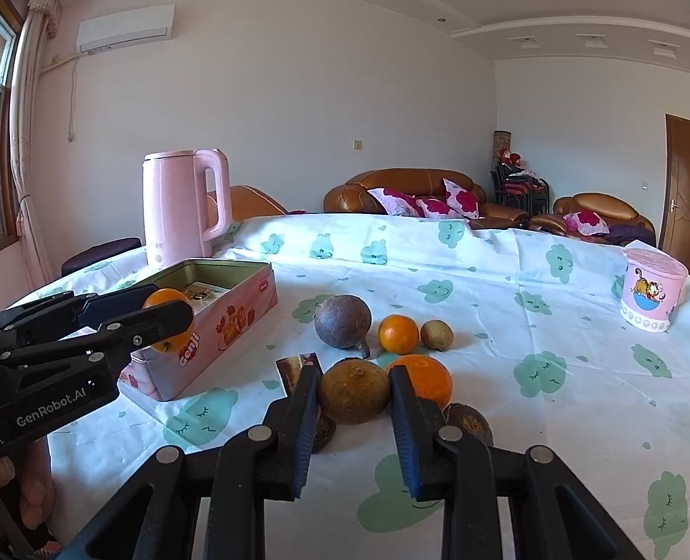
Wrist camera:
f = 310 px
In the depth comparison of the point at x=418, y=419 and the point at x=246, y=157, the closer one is the point at x=418, y=419.
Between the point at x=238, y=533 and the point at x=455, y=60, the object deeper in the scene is the point at x=455, y=60.
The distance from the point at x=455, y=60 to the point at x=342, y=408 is 4.4 metres.
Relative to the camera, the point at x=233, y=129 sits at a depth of 2.1 metres.
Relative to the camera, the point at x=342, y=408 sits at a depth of 0.1 metres.
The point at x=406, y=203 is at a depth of 2.4 metres.
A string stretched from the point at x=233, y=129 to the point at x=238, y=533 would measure 2.6 metres.
